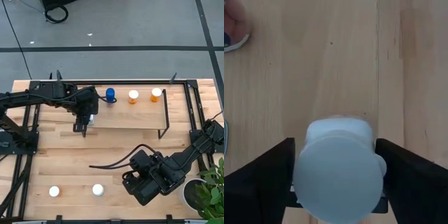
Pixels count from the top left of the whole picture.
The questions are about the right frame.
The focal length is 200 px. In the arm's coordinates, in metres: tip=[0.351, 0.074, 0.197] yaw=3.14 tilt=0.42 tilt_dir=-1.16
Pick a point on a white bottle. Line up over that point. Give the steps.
White bottle: pixel (337, 174)
Where the gripper would land: (338, 148)
Offset right in the picture ≈ 0.002 m
Offset up in the picture ≈ -0.006 m
Picture right, in the arm's axes = (cos(yaw), sin(yaw)) = (cos(3.14), sin(3.14)) = (-1.000, 0.002)
Picture up, in the arm's axes = (-sin(yaw), cos(yaw)) = (-0.002, -1.000)
Move = offset right × picture right + offset up × picture up = 0.002 × (-1.000, 0.002) + (-0.006) × (-0.002, -1.000) = (-0.002, 0.006) m
Target = tip + move = (0.351, 0.074) + (-0.002, 0.006) = (0.349, 0.080) m
Length of the move = √((-0.002)² + 0.006²) = 0.006 m
Lined up already (within 0.02 m)? 0.006 < 0.02, so yes
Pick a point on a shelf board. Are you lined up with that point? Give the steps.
Shelf board: pixel (325, 62)
Where the gripper would land: (338, 148)
Offset right in the picture ≈ -0.015 m
Offset up in the picture ≈ 0.064 m
Picture right, in the arm's axes = (cos(yaw), sin(yaw)) = (cos(3.14), sin(3.14)) = (-1.000, 0.002)
Picture up, in the arm's axes = (-sin(yaw), cos(yaw)) = (-0.002, -1.000)
Move = offset right × picture right + offset up × picture up = -0.015 × (-1.000, 0.002) + 0.064 × (-0.002, -1.000) = (0.015, -0.064) m
Target = tip + move = (0.351, 0.074) + (0.015, -0.064) = (0.366, 0.010) m
Length of the move = √(0.015² + (-0.064)²) = 0.066 m
Lined up (within 0.02 m)? 0.066 ≥ 0.02, so no
